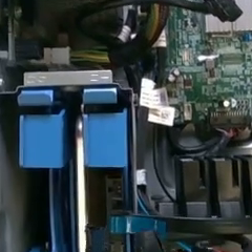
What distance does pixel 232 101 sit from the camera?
1.121 feet

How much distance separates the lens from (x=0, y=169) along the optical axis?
210mm

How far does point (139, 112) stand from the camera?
10.96 inches

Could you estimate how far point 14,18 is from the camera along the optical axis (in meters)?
0.219

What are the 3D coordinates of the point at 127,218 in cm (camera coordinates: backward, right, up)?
(-20.2, 0.0, -4.4)

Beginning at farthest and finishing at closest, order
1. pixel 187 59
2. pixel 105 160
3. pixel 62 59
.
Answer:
pixel 187 59 → pixel 62 59 → pixel 105 160

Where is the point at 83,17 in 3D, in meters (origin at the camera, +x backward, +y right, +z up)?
(-0.267, -0.028, 0.072)

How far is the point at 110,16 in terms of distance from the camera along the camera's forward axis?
1.064 feet

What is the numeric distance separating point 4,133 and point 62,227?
0.204ft

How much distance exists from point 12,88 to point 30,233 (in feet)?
0.314

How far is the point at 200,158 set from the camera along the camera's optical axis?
11.11 inches

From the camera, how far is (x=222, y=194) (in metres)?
0.269

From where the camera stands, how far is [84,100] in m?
0.201

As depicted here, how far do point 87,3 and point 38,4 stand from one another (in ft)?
0.127

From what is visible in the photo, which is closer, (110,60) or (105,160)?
(105,160)

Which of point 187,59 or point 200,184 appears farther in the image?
point 187,59

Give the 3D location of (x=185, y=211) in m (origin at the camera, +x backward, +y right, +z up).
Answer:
(-0.269, 0.036, -0.053)

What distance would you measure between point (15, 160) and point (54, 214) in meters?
0.037

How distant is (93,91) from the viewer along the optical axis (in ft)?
0.653

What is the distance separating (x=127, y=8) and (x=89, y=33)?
0.181 ft

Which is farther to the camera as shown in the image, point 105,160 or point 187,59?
point 187,59

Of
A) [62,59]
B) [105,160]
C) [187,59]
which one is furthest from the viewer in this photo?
[187,59]

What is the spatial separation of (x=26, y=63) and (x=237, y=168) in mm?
145
